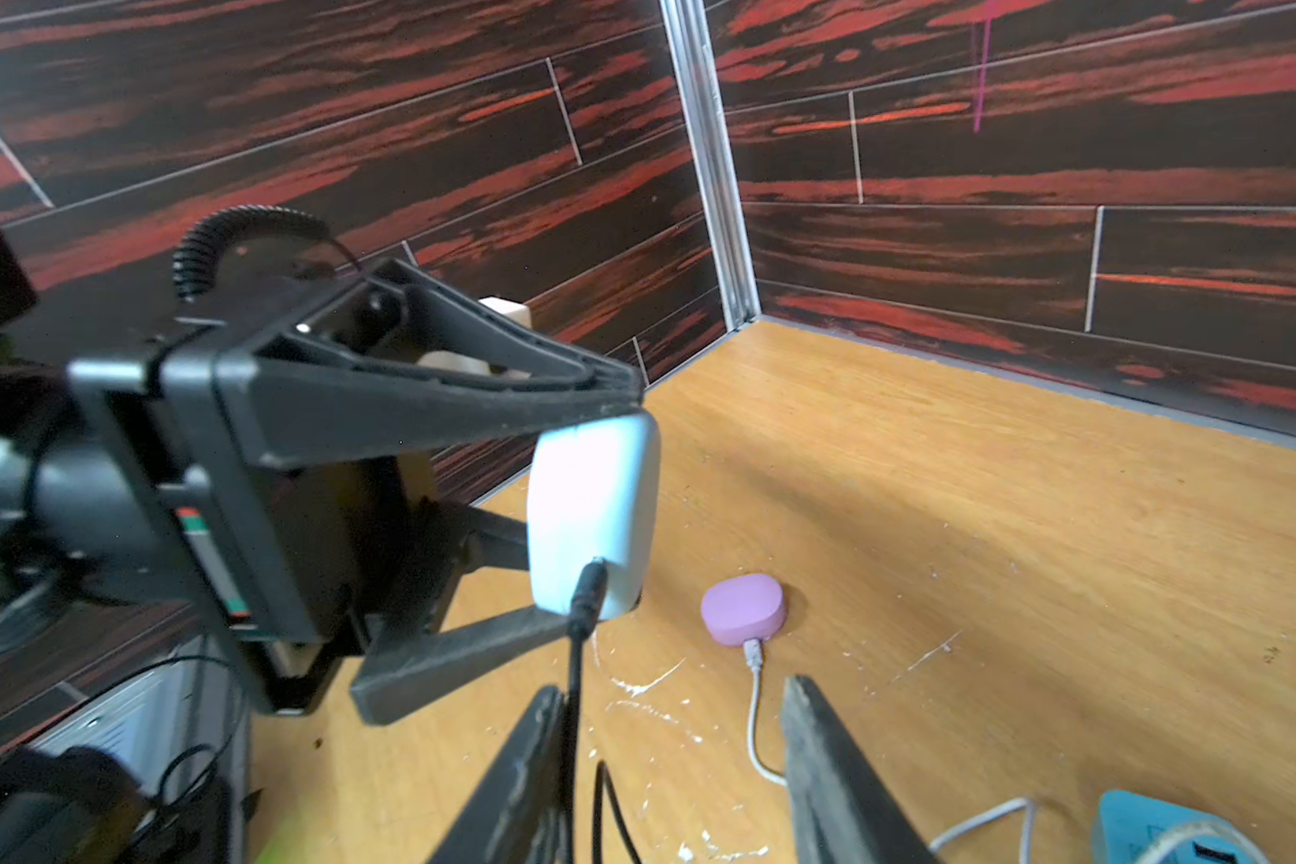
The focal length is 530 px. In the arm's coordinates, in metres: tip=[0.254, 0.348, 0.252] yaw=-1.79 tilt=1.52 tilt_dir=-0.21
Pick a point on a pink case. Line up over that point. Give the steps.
Pink case: at (743, 608)
Where the gripper would land: below the picture
Offset right in the picture ≈ 0.000 m
Offset up in the picture ≈ 0.203 m
Picture right, in the arm's axes = (cos(yaw), sin(yaw)) = (cos(-1.79), sin(-1.79)) = (-0.217, -0.976)
Picture up, in the arm's axes = (-sin(yaw), cos(yaw)) = (0.976, -0.217)
Move = offset right * picture right + offset up * picture up = 0.000 * (-0.217, -0.976) + 0.203 * (0.976, -0.217) = (0.198, -0.044) m
New position = tip + move = (0.254, 0.348) + (0.198, -0.044) = (0.452, 0.304) m
Length of the move = sqrt(0.198^2 + (-0.044)^2) = 0.203 m
Lined up before the move (within 0.02 m)? 0.203 >= 0.02, so no
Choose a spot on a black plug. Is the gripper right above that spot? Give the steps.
Black plug: at (588, 598)
Where the gripper would land: below the picture
Offset right in the picture ≈ -0.016 m
Offset up in the picture ≈ 0.023 m
Picture right, in the arm's axes = (cos(yaw), sin(yaw)) = (cos(-1.79), sin(-1.79)) = (-0.217, -0.976)
Picture up, in the arm's axes = (-sin(yaw), cos(yaw)) = (0.976, -0.217)
Move = offset right * picture right + offset up * picture up = -0.016 * (-0.217, -0.976) + 0.023 * (0.976, -0.217) = (0.026, 0.011) m
New position = tip + move = (0.254, 0.348) + (0.026, 0.011) = (0.280, 0.359) m
Length of the move = sqrt(0.026^2 + 0.011^2) = 0.028 m
Lined up (within 0.02 m)? 0.028 >= 0.02, so no
